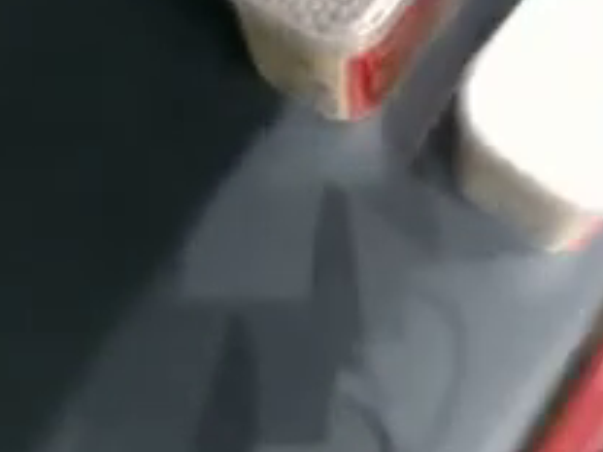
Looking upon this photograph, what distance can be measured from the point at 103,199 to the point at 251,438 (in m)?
0.103

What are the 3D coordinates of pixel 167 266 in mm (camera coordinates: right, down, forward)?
(-50, 15, 348)

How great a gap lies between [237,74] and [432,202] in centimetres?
8.9

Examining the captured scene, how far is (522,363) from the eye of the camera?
0.331 m

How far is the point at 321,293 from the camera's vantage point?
13.44 inches

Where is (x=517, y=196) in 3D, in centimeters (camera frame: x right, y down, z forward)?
(6.6, -0.9, 29.6)

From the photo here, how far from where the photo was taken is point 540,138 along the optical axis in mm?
269

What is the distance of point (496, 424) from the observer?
1.075 feet

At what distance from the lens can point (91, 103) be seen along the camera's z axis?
1.192 feet

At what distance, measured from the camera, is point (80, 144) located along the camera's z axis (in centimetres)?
36.0

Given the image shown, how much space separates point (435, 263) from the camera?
1.119 ft

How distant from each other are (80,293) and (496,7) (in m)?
0.190

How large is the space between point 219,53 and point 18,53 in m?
0.080

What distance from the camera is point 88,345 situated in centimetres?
34.3

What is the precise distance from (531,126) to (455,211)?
7.8 centimetres

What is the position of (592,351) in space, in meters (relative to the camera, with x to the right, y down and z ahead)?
(0.099, 0.043, 0.334)

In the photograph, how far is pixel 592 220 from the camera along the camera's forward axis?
0.916 ft
